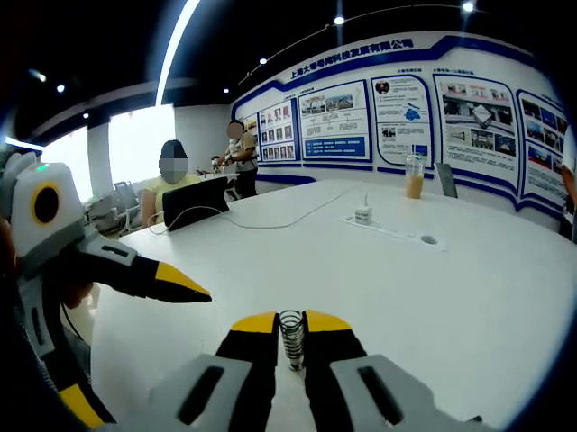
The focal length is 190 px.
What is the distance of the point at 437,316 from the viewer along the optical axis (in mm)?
156

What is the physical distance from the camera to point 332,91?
207.3 centimetres

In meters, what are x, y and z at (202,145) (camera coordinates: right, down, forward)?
(-2.173, -1.874, 3.963)

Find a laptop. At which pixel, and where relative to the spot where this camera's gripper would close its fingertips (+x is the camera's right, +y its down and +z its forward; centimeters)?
[194, 203], offset (-31.3, -12.1, 41.6)

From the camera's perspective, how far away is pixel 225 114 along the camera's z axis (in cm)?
413.3

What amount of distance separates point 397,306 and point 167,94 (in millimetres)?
5005

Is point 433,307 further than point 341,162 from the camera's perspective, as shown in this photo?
No

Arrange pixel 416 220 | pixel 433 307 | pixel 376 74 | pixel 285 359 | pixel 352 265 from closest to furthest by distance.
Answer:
1. pixel 285 359
2. pixel 433 307
3. pixel 352 265
4. pixel 416 220
5. pixel 376 74

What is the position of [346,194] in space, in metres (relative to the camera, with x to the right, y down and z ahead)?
(0.220, -0.112, 0.739)

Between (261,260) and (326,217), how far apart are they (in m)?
0.248

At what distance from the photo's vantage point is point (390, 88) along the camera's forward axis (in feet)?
4.938

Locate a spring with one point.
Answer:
(290, 335)

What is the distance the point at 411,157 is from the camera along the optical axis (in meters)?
0.610

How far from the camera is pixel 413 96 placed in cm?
136.1

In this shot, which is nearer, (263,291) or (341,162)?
(263,291)

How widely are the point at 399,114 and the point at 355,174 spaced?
98.3cm

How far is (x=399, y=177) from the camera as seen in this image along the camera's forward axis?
6.106 feet

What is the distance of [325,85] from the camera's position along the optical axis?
6.904ft

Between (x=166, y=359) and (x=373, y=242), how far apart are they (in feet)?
1.262
